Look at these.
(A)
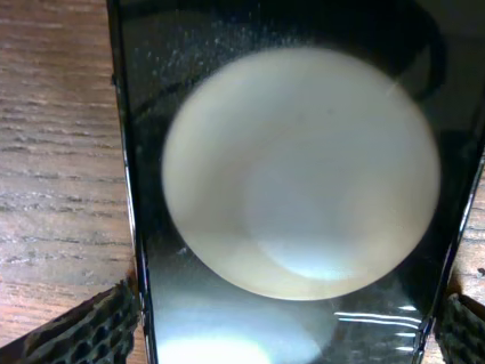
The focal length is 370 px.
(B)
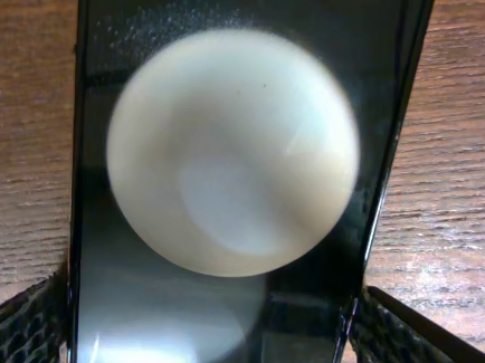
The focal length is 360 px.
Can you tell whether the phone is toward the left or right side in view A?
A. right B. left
A
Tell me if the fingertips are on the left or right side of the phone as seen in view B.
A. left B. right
B
